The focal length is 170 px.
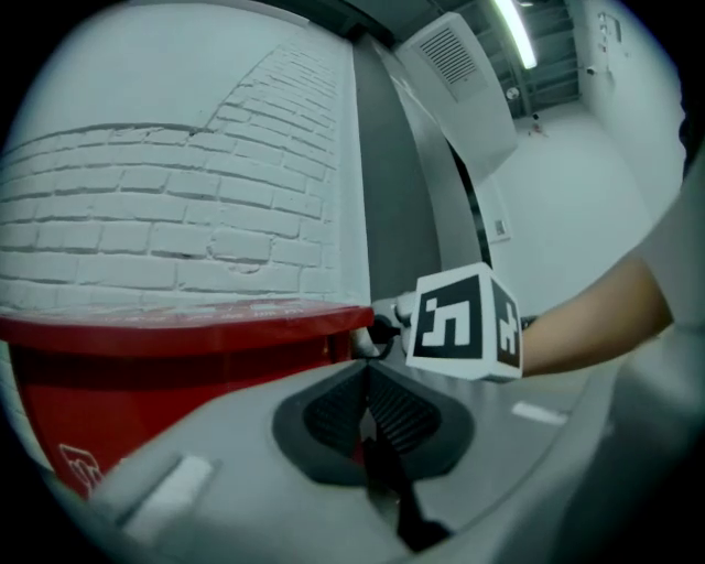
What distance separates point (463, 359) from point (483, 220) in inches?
121.82

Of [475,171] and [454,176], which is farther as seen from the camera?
[475,171]

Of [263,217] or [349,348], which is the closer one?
[349,348]

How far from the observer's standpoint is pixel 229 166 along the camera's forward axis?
0.27 m

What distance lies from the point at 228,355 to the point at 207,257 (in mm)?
267

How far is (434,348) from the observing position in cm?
9.0

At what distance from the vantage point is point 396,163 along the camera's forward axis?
36.4cm

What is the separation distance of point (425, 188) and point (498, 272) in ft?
8.69

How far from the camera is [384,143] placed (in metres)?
0.40

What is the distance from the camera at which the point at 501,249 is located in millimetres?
2027

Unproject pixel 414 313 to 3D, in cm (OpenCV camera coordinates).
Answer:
(4.3, 2.6, 12.0)

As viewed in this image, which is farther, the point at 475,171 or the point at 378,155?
the point at 475,171

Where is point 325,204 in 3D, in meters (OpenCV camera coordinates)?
(-0.087, -0.200, 0.416)

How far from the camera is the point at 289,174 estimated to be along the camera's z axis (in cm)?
35.9

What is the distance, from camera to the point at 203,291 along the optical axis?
9.12 inches

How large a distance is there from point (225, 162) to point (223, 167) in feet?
0.06

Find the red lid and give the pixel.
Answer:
[165, 325]

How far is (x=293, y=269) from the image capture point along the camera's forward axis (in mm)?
345
